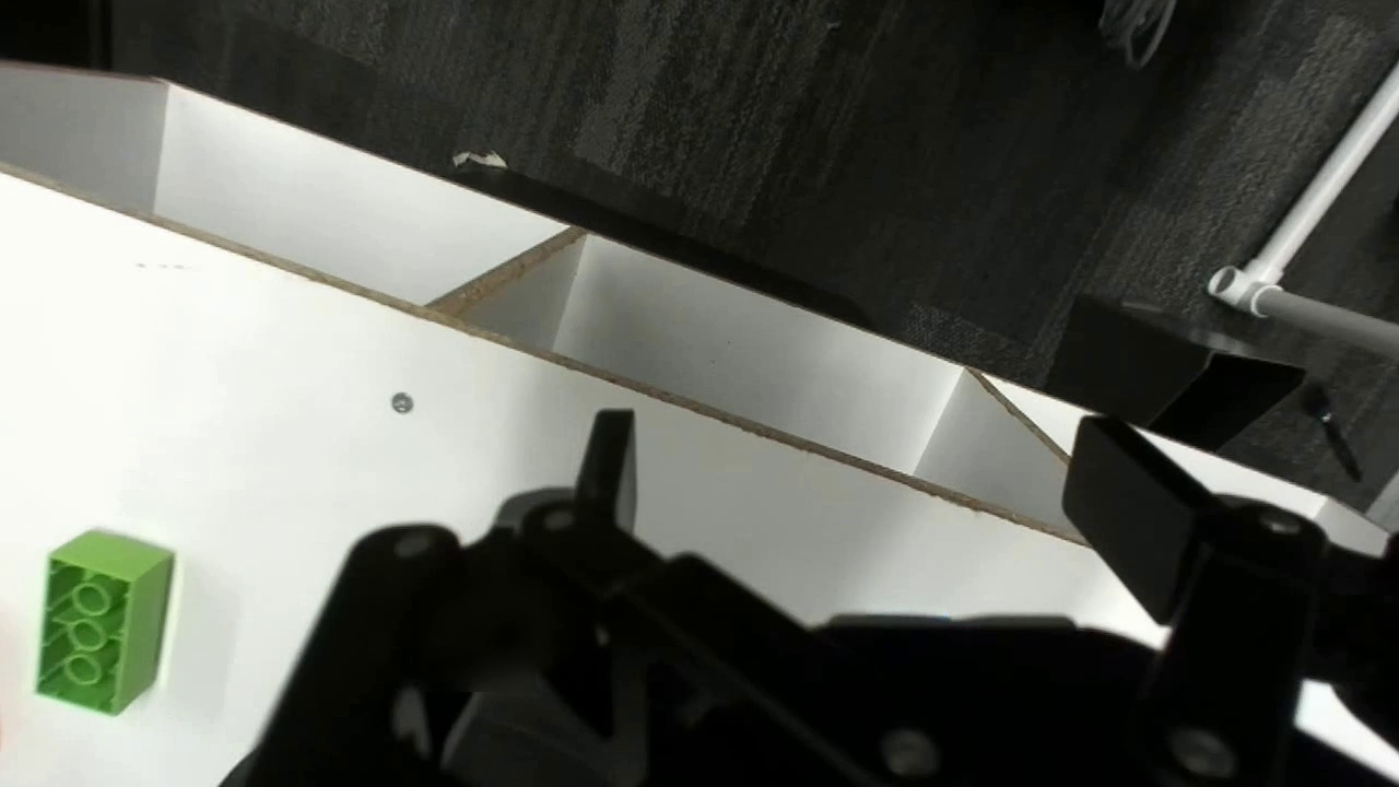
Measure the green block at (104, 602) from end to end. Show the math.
Physical span ≈ 6.9 cm
Opposite edges: (88, 707), (115, 534)
Span in pixels = sqrt((115 - 88)^2 + (707 - 534)^2) = 175 px
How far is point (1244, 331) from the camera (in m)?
1.016
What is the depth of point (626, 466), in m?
0.135
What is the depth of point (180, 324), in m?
0.281
